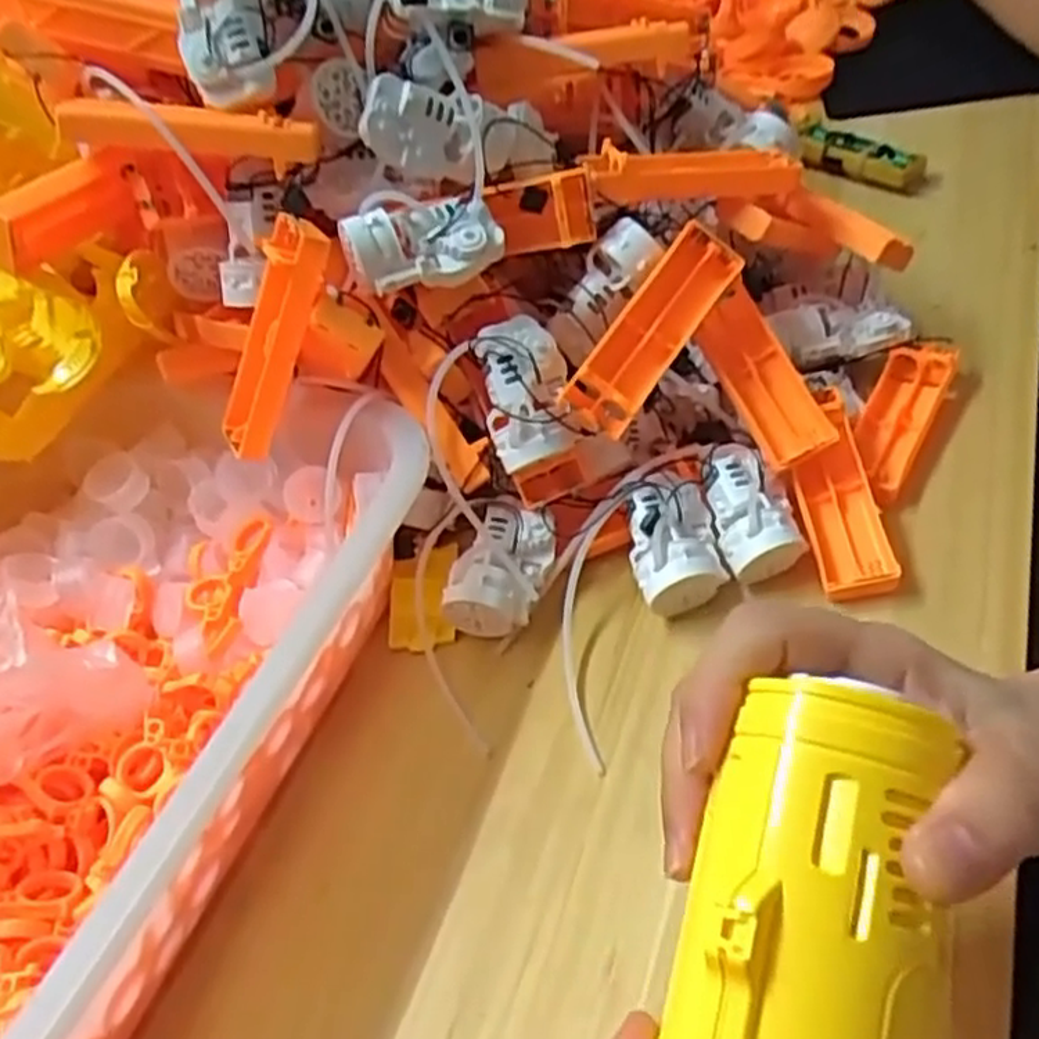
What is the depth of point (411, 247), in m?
0.407
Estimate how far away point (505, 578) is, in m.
0.423
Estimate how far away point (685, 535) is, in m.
0.418
